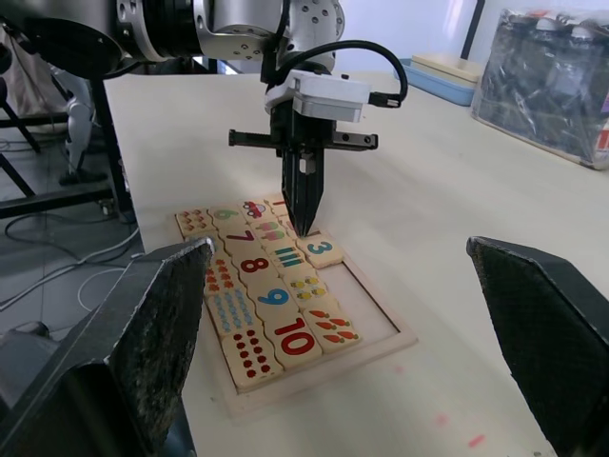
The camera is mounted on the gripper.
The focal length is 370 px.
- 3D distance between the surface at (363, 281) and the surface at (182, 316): 21.9 centimetres
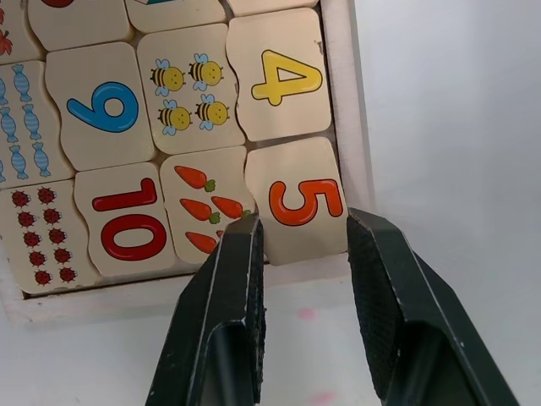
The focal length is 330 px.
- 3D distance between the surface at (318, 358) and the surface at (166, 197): 8.1 centimetres
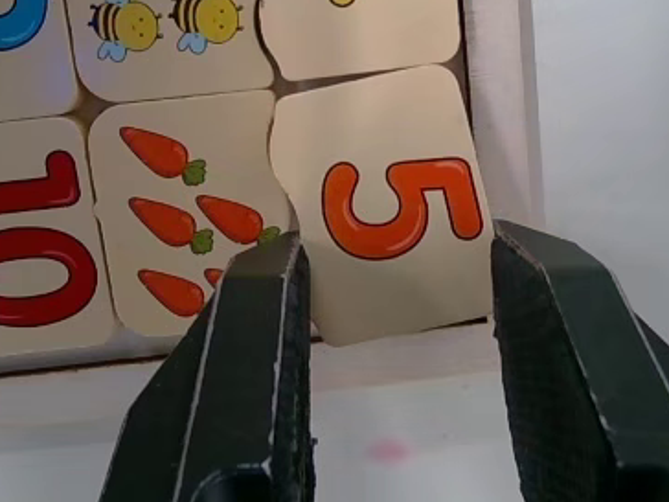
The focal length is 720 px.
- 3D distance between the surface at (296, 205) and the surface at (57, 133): 3.6 centimetres
